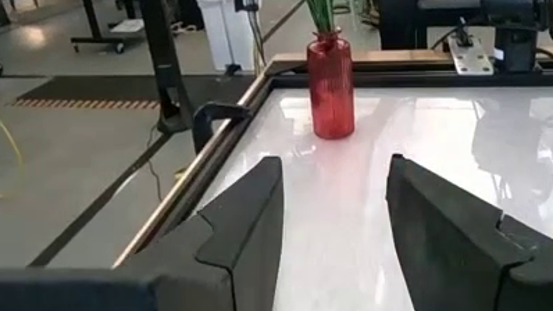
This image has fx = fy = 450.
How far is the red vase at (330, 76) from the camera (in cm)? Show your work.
Actual span ~ 12.9 cm
Endpoints: (327, 32), (335, 138)
Span in the image = sqrt((335 - 327)**2 + (138 - 32)**2) = 106 px
Distance = focal length * actual span / span in the image = 450 * 12.9 / 106 = 54.8 cm
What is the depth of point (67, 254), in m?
1.643
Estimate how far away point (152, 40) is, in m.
2.351
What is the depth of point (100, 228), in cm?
176.8
